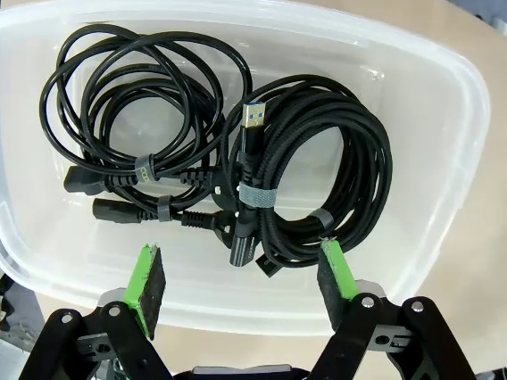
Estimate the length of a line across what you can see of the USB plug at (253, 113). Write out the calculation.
Actual span ~ 1.5 cm
Opposite edges: (253, 103), (253, 128)
Span in pixels = 128 - 103 = 25 px
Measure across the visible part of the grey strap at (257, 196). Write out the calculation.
Actual span ~ 2.2 cm
Opposite edges: (239, 193), (275, 200)
Span in pixels = sqrt((275 - 239)**2 + (200 - 193)**2) = 37 px
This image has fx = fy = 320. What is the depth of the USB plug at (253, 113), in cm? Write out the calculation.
Depth = focal length * actual span / span in pixels = 320 * 1.5 / 25 = 19.2 cm
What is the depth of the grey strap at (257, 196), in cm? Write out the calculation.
Depth = focal length * actual span / span in pixels = 320 * 2.2 / 37 = 19.0 cm
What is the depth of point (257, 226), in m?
0.214
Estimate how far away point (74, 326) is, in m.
0.089
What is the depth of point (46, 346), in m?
0.077
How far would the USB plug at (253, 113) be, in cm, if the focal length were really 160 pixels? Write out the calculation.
Depth = focal length * actual span / span in pixels = 160 * 1.5 / 25 = 9.6 cm
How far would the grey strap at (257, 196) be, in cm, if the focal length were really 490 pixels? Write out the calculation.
Depth = focal length * actual span / span in pixels = 490 * 2.2 / 37 = 29.1 cm
